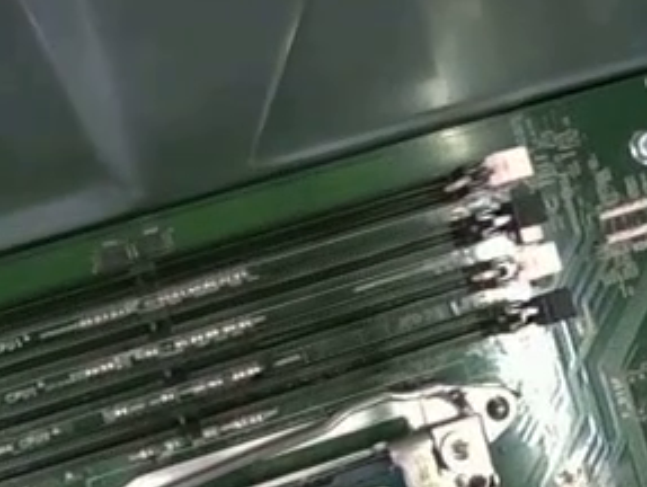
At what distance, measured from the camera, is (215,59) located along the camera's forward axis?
0.11 m

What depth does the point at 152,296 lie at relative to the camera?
0.19 m

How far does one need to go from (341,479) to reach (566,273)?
7.0cm

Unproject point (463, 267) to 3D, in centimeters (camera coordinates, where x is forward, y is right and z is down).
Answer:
(19.9, 3.1, 0.5)

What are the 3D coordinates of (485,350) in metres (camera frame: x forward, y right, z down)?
(0.201, 0.037, 0.024)

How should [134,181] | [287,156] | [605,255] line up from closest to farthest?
1. [134,181]
2. [287,156]
3. [605,255]

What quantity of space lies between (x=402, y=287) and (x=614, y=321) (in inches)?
2.02

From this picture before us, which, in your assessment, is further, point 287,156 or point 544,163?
point 544,163

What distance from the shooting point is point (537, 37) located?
15.5cm

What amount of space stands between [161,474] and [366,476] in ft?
0.14

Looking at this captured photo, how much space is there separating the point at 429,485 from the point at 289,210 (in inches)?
2.63

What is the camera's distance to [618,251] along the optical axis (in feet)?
0.69

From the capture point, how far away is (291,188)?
198 millimetres

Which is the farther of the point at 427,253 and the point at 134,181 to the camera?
the point at 427,253

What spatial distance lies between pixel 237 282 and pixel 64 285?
37mm

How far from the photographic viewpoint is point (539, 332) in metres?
0.20

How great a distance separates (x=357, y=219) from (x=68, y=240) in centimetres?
6.2

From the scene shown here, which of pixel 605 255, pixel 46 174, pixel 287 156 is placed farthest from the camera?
pixel 605 255

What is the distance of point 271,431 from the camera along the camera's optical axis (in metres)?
0.19

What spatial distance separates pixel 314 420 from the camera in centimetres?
19.2

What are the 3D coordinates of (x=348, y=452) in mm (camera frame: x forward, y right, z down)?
(191, 5, 45)

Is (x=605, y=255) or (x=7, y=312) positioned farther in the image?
(x=605, y=255)

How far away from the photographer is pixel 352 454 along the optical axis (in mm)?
188
